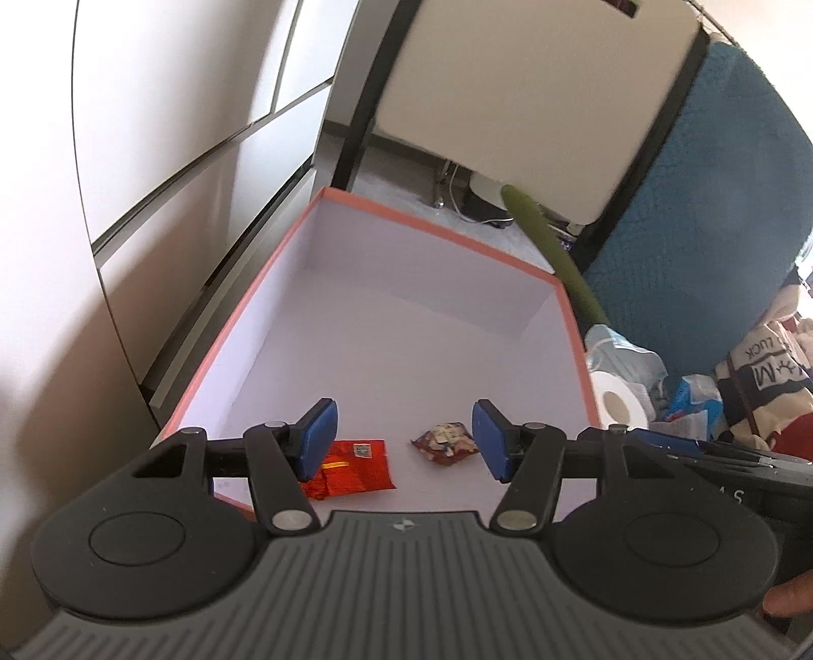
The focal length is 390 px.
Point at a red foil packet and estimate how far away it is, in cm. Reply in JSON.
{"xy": [358, 469], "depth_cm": 30.8}
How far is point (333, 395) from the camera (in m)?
0.365
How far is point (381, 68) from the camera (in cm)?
36.9
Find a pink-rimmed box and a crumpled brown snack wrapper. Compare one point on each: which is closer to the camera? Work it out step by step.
Pink-rimmed box: at (574, 330), depth ≈ 38.9 cm
Crumpled brown snack wrapper: at (444, 441), depth ≈ 34.4 cm
Compare the depths: 34.4 < 38.9
Closer to the camera: crumpled brown snack wrapper
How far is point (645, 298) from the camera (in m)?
0.467
